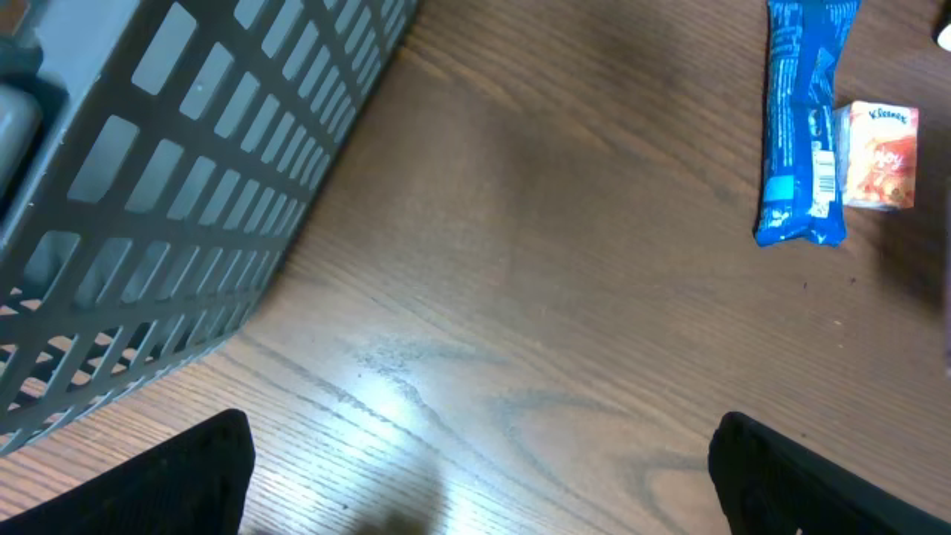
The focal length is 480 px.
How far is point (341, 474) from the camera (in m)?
0.35
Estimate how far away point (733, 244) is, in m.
0.38
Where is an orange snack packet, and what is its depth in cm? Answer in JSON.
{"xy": [877, 125], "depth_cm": 35.1}
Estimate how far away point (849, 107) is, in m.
0.36
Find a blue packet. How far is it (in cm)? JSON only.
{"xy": [810, 23], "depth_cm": 35.7}
